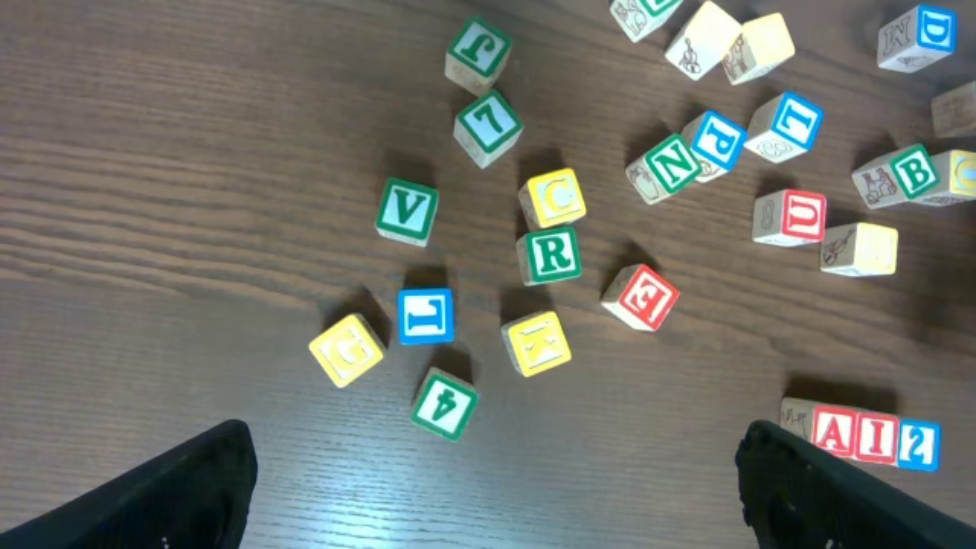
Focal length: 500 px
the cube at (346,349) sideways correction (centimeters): 7.9 to the left
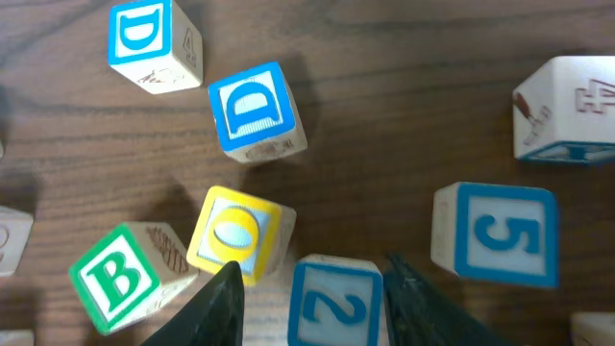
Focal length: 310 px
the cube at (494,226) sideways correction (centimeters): 5.9 to the right
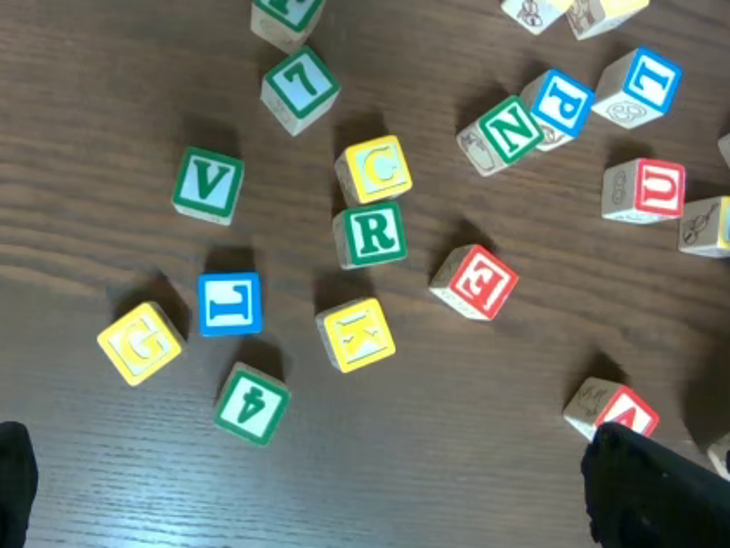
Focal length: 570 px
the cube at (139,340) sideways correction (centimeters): 7.9 to the left
